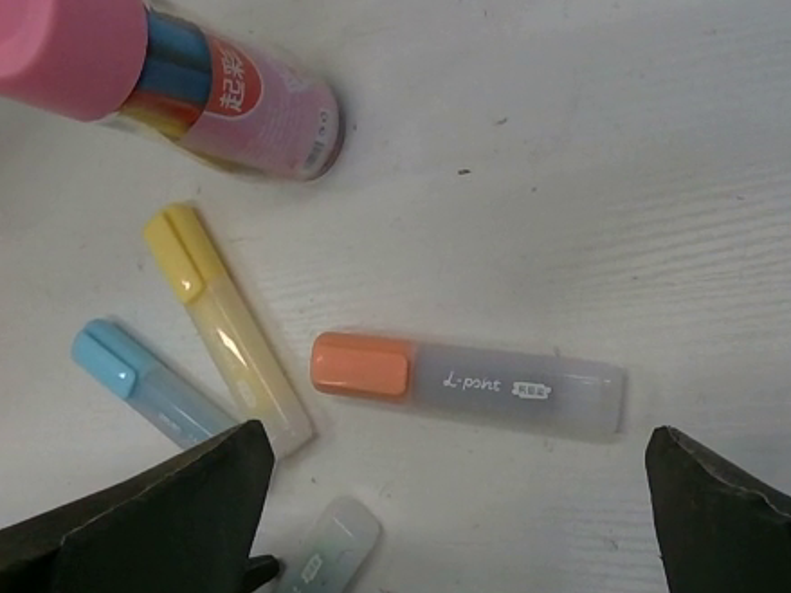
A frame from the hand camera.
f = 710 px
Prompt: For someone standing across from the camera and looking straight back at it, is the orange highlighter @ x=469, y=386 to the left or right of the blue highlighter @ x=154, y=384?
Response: left

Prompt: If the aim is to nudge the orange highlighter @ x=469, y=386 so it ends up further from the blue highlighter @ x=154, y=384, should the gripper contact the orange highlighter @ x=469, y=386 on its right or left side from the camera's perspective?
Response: left

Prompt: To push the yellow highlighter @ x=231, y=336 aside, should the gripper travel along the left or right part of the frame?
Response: left

